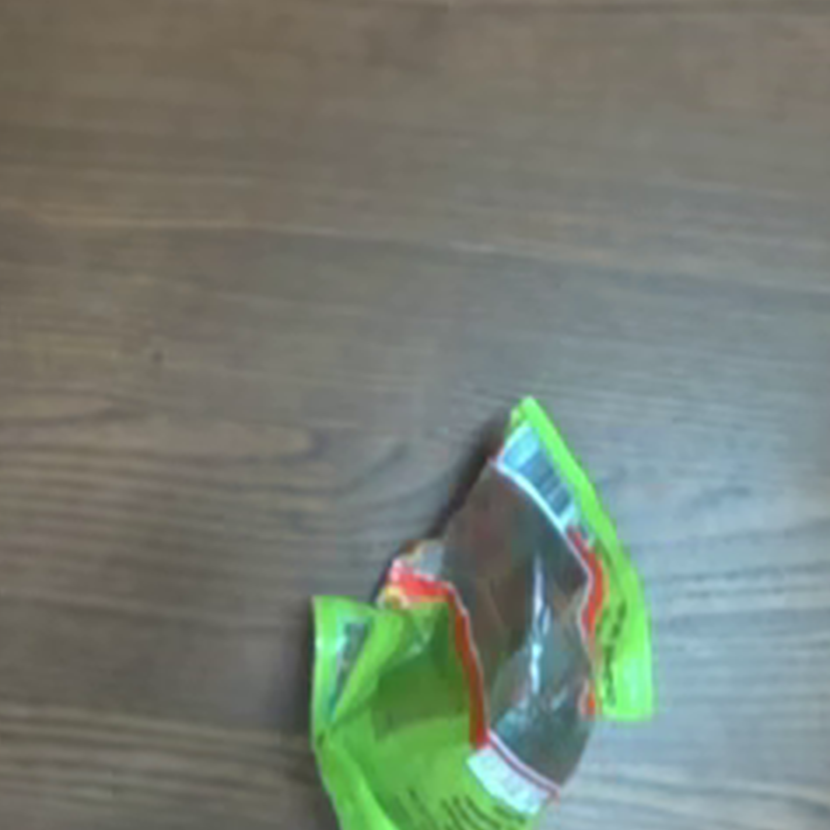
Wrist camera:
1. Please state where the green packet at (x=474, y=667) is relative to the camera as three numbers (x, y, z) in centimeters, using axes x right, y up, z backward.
(0.7, -9.9, -40.4)
